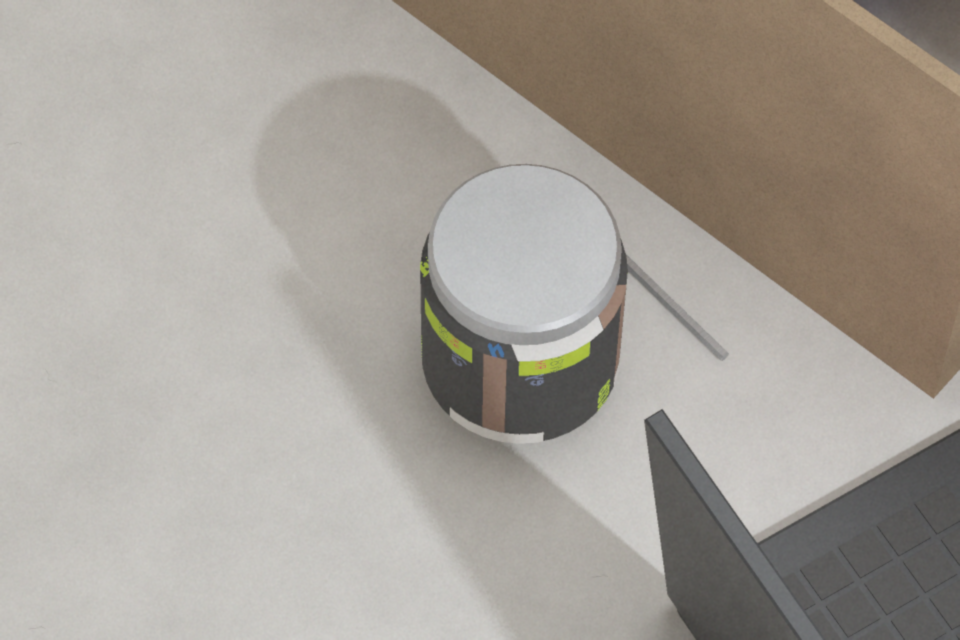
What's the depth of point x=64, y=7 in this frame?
1.55 meters
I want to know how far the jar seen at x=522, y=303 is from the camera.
1.37 meters
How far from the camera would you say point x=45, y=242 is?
1.49 meters
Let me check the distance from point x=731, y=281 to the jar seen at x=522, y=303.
0.15 meters
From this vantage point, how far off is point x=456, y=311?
1.37 meters
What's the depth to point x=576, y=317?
1.37 meters
